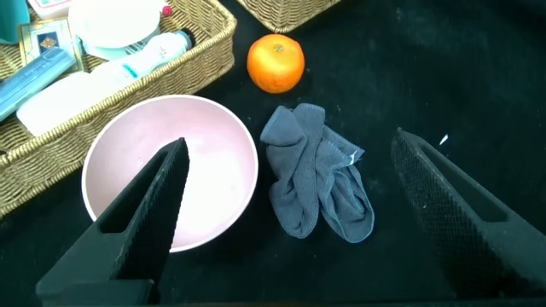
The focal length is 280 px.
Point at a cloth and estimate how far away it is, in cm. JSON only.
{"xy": [320, 184], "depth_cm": 26.4}
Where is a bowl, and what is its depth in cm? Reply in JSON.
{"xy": [209, 170], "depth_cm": 30.4}
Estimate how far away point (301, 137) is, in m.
0.288
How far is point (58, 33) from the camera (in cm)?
33.7
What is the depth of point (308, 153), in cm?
27.9
